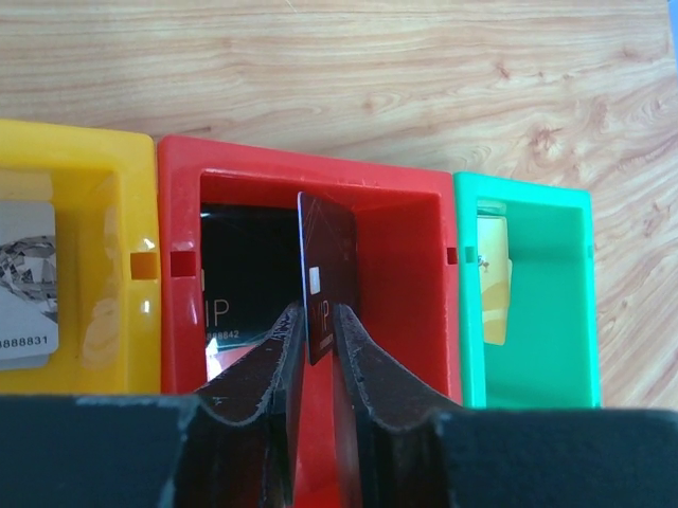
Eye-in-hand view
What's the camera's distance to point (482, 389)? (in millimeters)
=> roughly 193 mm
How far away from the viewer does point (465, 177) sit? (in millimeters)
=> roughly 195 mm
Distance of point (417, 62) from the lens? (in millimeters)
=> roughly 299 mm
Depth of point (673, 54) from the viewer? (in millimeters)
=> roughly 589 mm
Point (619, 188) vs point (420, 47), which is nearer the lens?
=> point (420, 47)
